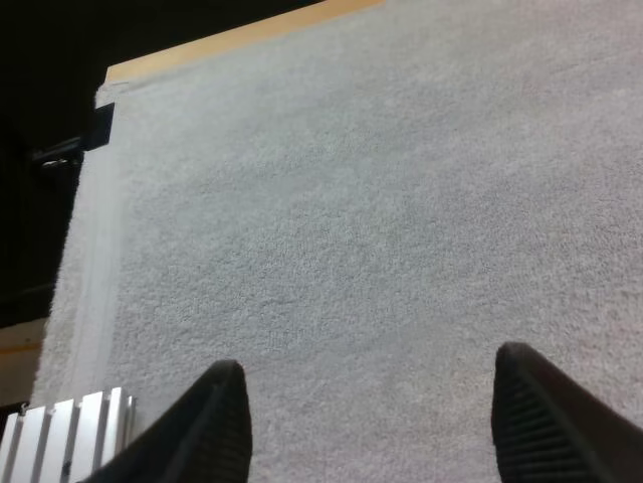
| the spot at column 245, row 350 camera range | 377 millimeters. |
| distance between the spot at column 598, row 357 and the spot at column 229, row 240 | 264 millimeters. |
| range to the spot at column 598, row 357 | 308 millimeters. |
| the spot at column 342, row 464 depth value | 313 millimeters. |
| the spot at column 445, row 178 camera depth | 434 millimeters. |
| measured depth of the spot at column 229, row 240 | 456 millimeters. |
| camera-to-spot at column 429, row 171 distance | 444 millimeters. |
